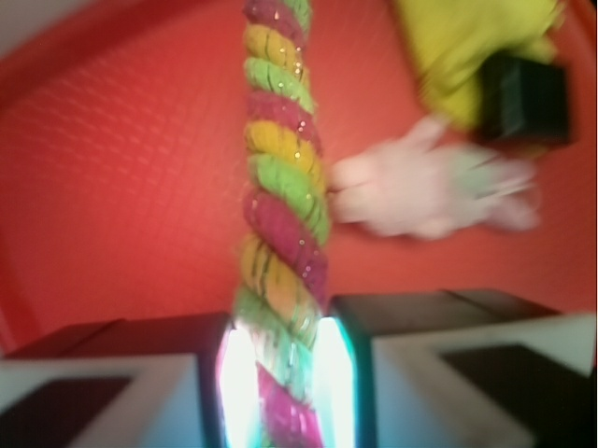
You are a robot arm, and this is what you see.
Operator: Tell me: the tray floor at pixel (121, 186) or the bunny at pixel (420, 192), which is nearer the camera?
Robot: bunny
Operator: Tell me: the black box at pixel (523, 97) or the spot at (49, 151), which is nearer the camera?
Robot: black box at pixel (523, 97)
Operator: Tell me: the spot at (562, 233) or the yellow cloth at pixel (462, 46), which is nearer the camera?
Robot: yellow cloth at pixel (462, 46)
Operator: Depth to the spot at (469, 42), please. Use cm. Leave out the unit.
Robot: 13.7
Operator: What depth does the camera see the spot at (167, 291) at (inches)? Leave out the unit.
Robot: 6.1
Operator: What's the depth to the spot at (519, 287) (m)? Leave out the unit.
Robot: 0.159
